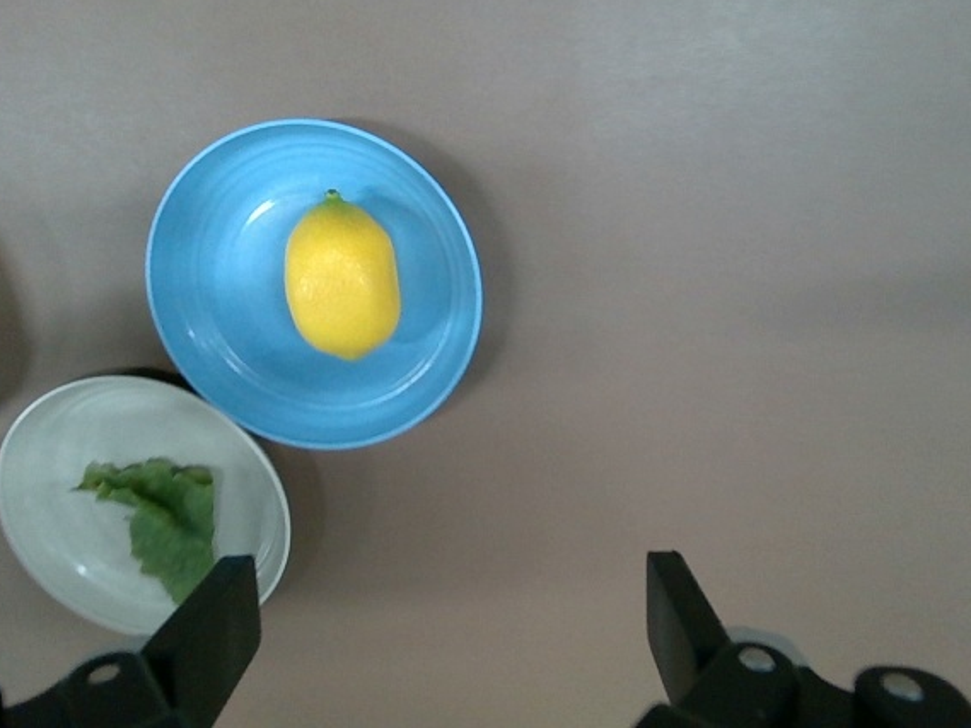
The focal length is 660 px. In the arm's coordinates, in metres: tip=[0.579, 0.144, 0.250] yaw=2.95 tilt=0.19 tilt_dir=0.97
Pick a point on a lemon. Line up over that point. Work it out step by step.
Lemon: at (340, 277)
Where the gripper would land: (505, 301)
Offset right in the picture ≈ -0.082 m
Offset up in the picture ≈ 0.030 m
Picture right, in the arm's axes = (cos(yaw), sin(yaw)) = (cos(2.95), sin(2.95)) = (-0.982, 0.190)
Picture up, in the arm's axes = (-sin(yaw), cos(yaw)) = (-0.190, -0.982)
Move = offset right × picture right + offset up × picture up = -0.082 × (-0.982, 0.190) + 0.030 × (-0.190, -0.982) = (0.075, -0.045) m
Goal = tip + move = (0.579, 0.144) + (0.075, -0.045) = (0.654, 0.099) m
Length of the move = √(0.075² + (-0.045)²) = 0.087 m
Lined up already (within 0.02 m)? 0.087 ≥ 0.02, so no
